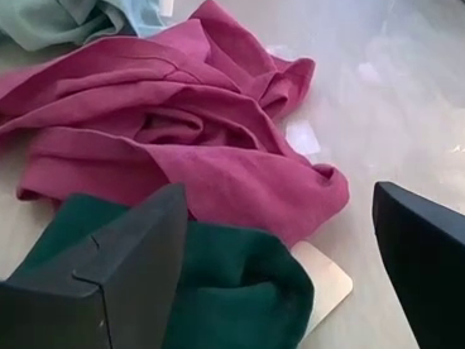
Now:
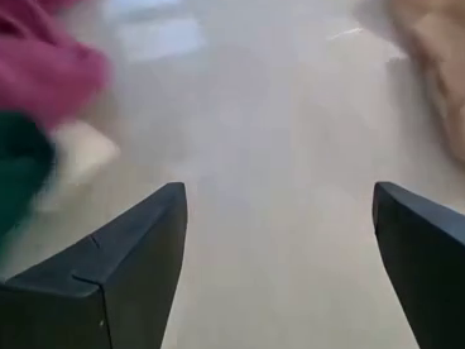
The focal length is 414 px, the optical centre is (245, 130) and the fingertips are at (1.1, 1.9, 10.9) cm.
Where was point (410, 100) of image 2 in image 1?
out of view
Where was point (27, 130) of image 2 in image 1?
[274, 248]
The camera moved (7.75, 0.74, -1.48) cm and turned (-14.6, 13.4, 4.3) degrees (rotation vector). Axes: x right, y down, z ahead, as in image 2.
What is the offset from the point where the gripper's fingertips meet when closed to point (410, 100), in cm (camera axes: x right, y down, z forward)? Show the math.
Match in image 1: out of view, so can't triangulate
Estimated depth ≈ 26.7 cm
Right of the camera = (x − centre x) × depth ÷ focal length = (410 − 245) × 26.7 ÷ 414 = 10.6 cm
Down from the camera = (y − centre y) × depth ÷ focal length = (100 − 130) × 26.7 ÷ 414 = -1.9 cm
From the fingertips = (right, down, depth) − fingertips = (10.6, -1.9, 26.7) − (1.1, 1.9, 10.9) = (9.5, -3.8, 15.8) cm
Between the fingers? no
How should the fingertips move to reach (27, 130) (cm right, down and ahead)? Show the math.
Match in image 1: (274, 248)
Lens distortion: small
Without the rotation = (274, 248) rotated by (14.6, -13.4, -4.3) degrees = (181, 141)
Parallax in x = 181 − 27 = 154 px
Pixels from centre = 181 − 245 = -64 px
Depth = (focal length × move right − pixels from centre × move ahead) ÷ parallax = (414 × 7.75 − (-64) × (-1.48)) ÷ 154 = (3208.5 − 94.72) ÷ 154 = 3113.78 ÷ 154 = 20.2 cm
Right of the camera = (x − centre x) × depth ÷ focal length = (27 − 245) × 20.2 ÷ 414 = -10.6 cm
Down from the camera = (y − centre y) × depth ÷ focal length = (130 − 130) × 20.2 ÷ 414 = 0.0 cm
From the fingertips = (right, down, depth) − fingertips = (-10.6, 0.0, 20.2) − (1.1, 1.9, 10.9) = (-11.7, -1.9, 9.3) cm
Between the fingers? no
